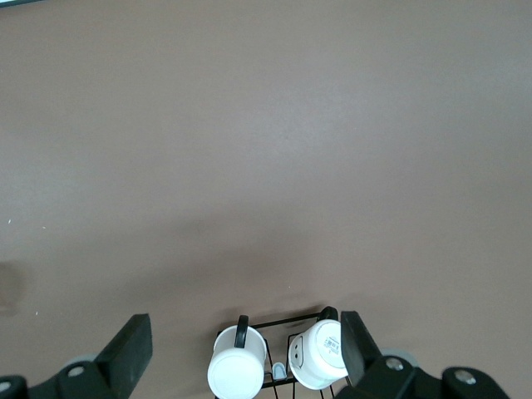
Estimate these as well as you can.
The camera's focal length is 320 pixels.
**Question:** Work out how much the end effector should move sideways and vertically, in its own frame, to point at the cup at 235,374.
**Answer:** Left 3.6 centimetres; down 24.2 centimetres

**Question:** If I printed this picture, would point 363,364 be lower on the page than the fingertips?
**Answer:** Yes

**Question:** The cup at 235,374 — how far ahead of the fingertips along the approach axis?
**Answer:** Approximately 30.0 centimetres

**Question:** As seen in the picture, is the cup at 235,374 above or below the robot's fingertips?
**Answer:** Below

